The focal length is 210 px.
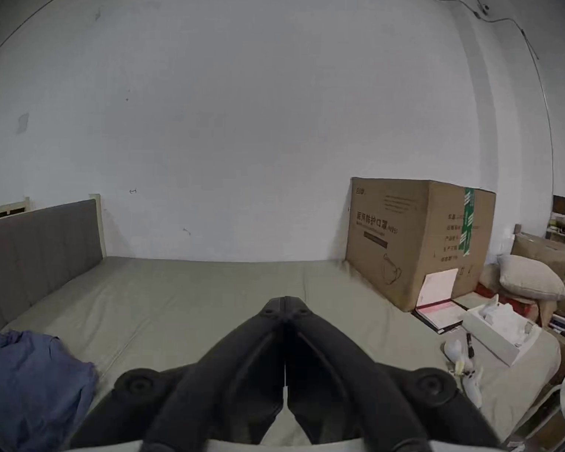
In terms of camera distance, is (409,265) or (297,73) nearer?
(409,265)

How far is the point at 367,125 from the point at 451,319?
107.7cm

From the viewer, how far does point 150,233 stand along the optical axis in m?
1.050

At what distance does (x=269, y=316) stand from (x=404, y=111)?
1.463 m

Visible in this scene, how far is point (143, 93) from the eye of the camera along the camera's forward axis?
2.835ft

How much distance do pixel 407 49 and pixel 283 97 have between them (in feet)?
3.457

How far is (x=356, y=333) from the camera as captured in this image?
581 millimetres

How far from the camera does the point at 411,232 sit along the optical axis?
2.228 feet

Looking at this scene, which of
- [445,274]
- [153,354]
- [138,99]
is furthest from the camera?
[138,99]

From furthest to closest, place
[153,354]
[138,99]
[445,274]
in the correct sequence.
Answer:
[138,99] > [445,274] > [153,354]

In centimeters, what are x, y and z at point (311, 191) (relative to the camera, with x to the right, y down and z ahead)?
(15.9, -19.0, 113.1)

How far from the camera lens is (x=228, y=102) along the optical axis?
96.1 centimetres

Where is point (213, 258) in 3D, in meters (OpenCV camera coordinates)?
(-0.388, 0.187, 1.132)

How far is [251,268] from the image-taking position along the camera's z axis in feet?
3.463

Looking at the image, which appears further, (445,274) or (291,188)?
(291,188)

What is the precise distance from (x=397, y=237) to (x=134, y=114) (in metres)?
1.467

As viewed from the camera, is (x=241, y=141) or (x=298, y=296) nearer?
(x=298, y=296)

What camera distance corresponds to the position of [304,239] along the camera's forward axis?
118.3cm

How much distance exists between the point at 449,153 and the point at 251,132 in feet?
4.512

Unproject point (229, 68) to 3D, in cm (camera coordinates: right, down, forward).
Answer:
(-29.2, -85.7, 91.2)

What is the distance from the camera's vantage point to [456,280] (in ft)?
2.251

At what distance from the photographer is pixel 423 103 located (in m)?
1.053

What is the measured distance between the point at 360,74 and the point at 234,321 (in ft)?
4.672
